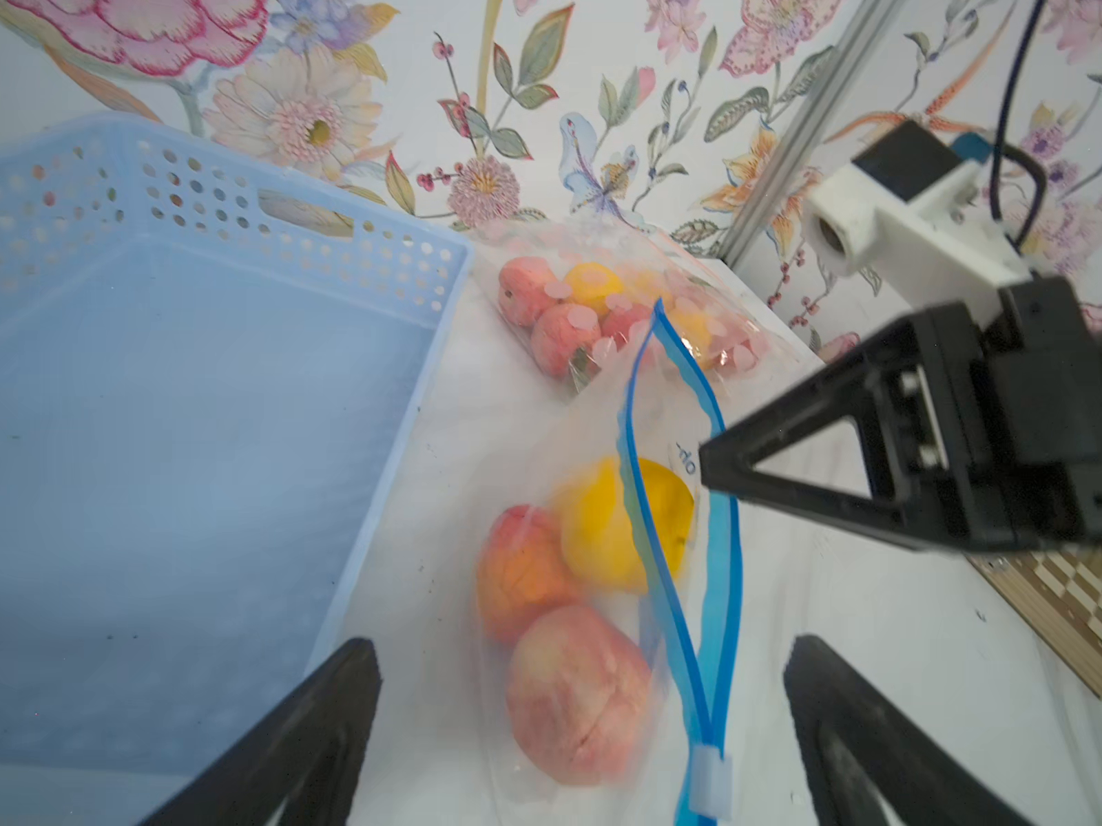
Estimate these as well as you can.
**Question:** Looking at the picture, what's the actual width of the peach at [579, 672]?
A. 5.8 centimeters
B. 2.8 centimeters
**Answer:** A

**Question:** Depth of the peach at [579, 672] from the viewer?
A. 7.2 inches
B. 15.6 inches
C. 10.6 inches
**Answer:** A

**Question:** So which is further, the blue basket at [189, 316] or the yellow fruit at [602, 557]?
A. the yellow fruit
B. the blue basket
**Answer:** B

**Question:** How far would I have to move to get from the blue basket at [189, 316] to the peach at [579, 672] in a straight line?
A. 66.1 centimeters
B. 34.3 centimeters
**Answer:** B

